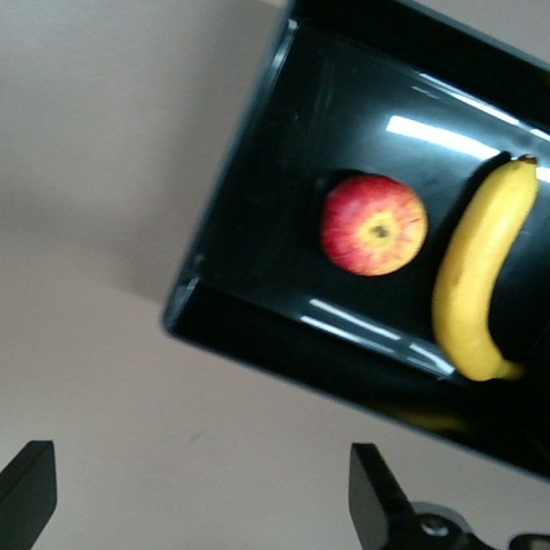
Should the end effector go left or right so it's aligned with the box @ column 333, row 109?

Right.

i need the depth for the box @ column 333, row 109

Maybe 382 millimeters.

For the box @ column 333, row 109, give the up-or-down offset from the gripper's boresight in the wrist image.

It's 174 millimeters up.

